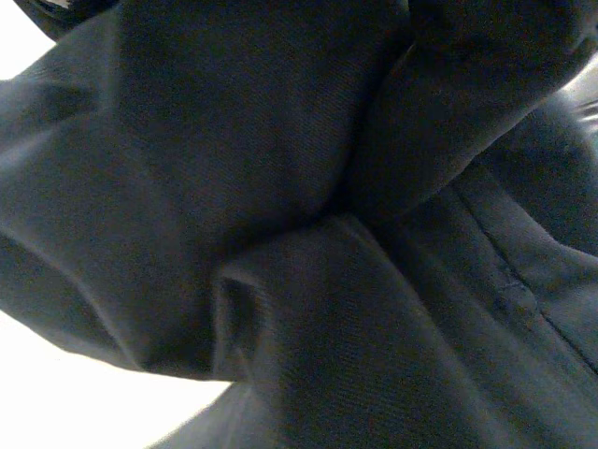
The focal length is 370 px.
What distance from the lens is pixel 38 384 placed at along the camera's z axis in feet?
1.599

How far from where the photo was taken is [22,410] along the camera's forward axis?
1.567ft

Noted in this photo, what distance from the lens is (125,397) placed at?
0.522 meters

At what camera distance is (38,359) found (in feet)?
1.613

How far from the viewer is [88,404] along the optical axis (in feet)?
1.653

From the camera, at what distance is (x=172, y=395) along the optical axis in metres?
0.546

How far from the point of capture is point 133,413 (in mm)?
521

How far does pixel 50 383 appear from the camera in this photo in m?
0.493
